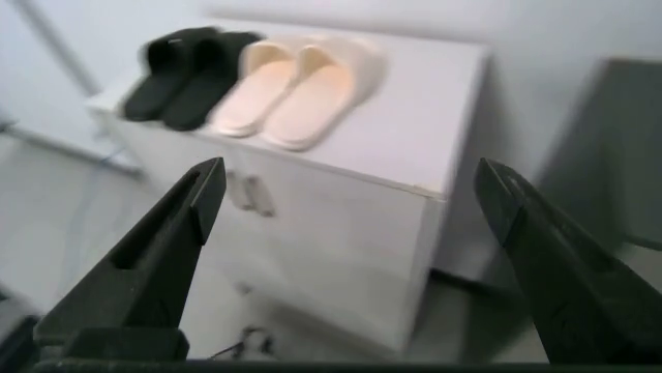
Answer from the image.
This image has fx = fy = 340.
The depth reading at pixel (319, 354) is 86.5 centimetres.
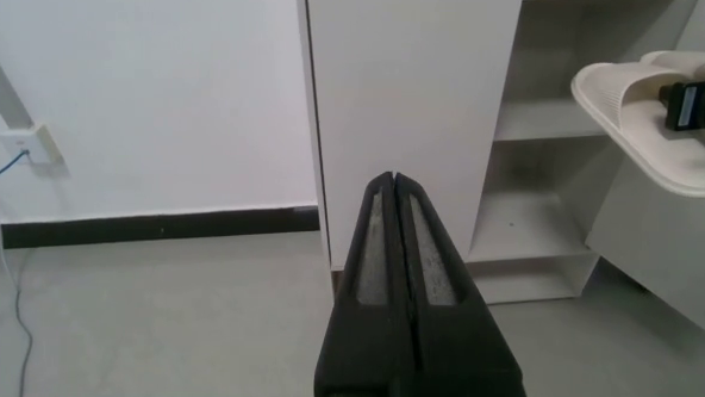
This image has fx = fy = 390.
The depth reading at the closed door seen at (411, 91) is 42.0 centimetres.
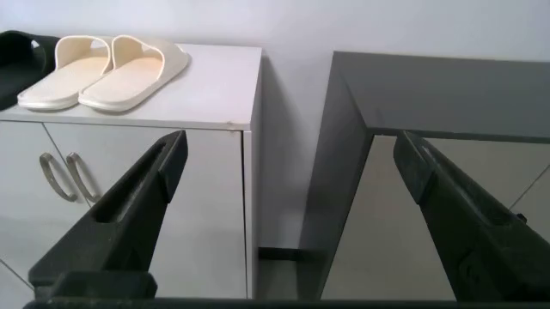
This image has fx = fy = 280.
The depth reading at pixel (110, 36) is 49.2 centimetres.
